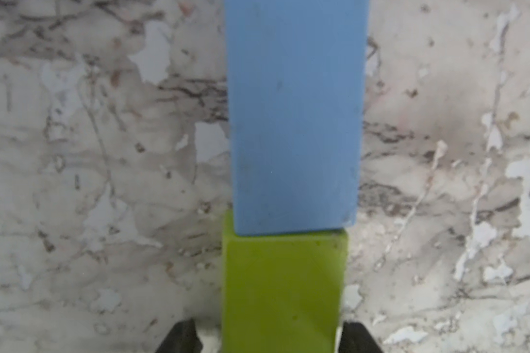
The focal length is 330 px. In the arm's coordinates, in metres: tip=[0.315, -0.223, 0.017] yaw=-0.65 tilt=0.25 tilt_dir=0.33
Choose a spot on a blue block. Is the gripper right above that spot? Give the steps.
Blue block: at (291, 130)
Going straight down, the gripper lands at: (265, 335)
Error right in the image ~ 0.004 m
Error up in the image ~ 0.059 m
Image right, in the arm's axes = (cos(yaw), sin(yaw)) = (cos(-0.65), sin(-0.65)) = (0.796, -0.605)
Image up, in the arm's axes = (-sin(yaw), cos(yaw)) = (0.605, 0.796)
Move = error right * image right + error up * image up = 0.004 * (0.796, -0.605) + 0.059 * (0.605, 0.796) = (0.039, 0.045) m
Goal = tip + move = (0.315, -0.223) + (0.039, 0.045) = (0.354, -0.178) m
Distance to move = sqrt(0.039**2 + 0.045**2) = 0.060 m
Lined up (within 0.02 m)? 0.060 >= 0.02, so no
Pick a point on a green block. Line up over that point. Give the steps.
Green block: at (284, 271)
Going straight down, the gripper lands at: (265, 335)
Error right in the image ~ 0.002 m
Error up in the image ~ 0.028 m
Image right, in the arm's axes = (cos(yaw), sin(yaw)) = (cos(-0.65), sin(-0.65)) = (0.796, -0.605)
Image up, in the arm's axes = (-sin(yaw), cos(yaw)) = (0.605, 0.796)
Move = error right * image right + error up * image up = 0.002 * (0.796, -0.605) + 0.028 * (0.605, 0.796) = (0.019, 0.021) m
Goal = tip + move = (0.315, -0.223) + (0.019, 0.021) = (0.334, -0.202) m
Distance to move = sqrt(0.019**2 + 0.021**2) = 0.028 m
Already lined up (within 0.02 m)? 0.028 >= 0.02, so no
